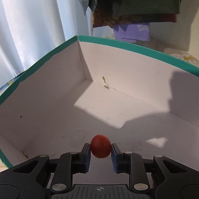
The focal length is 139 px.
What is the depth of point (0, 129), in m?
0.155
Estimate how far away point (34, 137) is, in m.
0.225
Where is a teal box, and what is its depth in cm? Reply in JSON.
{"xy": [155, 54], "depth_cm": 16.7}
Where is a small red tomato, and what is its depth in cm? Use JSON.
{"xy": [100, 146], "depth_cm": 12.7}
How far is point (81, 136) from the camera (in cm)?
22.2
